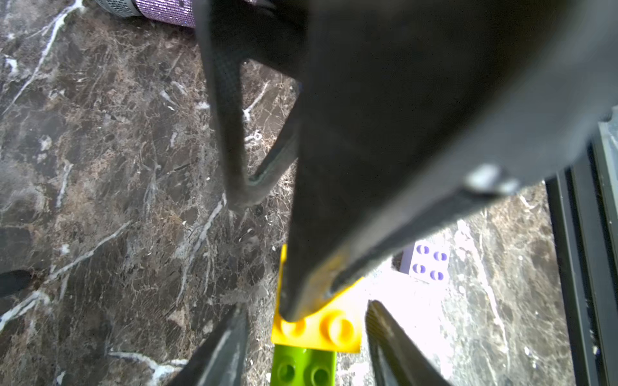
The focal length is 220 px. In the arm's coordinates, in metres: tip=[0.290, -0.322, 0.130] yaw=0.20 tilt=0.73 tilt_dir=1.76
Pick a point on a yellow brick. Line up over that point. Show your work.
Yellow brick: pixel (317, 331)
Spot straight below the gripper: (303, 309)
Offset right in the picture ≈ 0.005 m
Offset up in the picture ≈ -0.002 m
Picture right, in the arm's axes = (cos(yaw), sin(yaw)) = (cos(0.20), sin(0.20)) = (0.980, 0.199)
Picture up, in the arm's axes = (-sin(yaw), cos(yaw)) = (-0.199, 0.980)
Move = offset right * picture right + offset up * picture up = 0.005 * (0.980, 0.199) + (-0.002) * (-0.199, 0.980) = (0.005, -0.001) m
Goal = tip + move = (0.290, -0.322) + (0.005, -0.001) = (0.295, -0.323) m
Distance to move = sqrt(0.005^2 + (-0.001)^2) = 0.005 m
Lined up already (within 0.02 m)? 0.005 < 0.02, so yes
